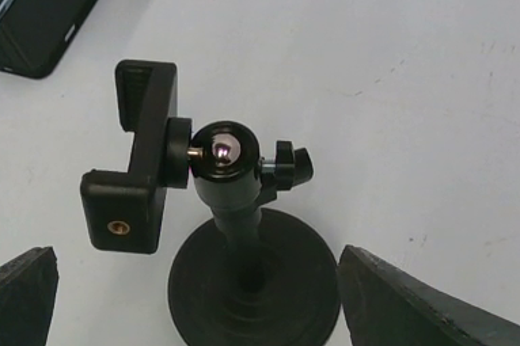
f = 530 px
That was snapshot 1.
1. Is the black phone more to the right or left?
left
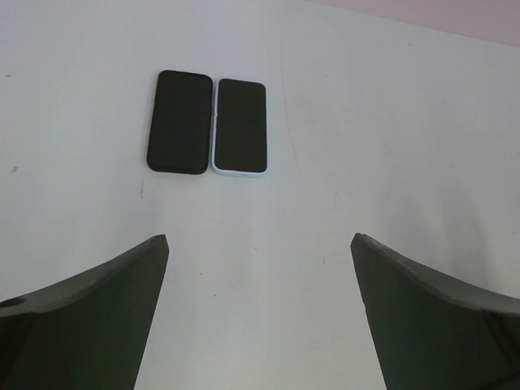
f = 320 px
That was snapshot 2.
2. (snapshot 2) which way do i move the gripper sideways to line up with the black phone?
left
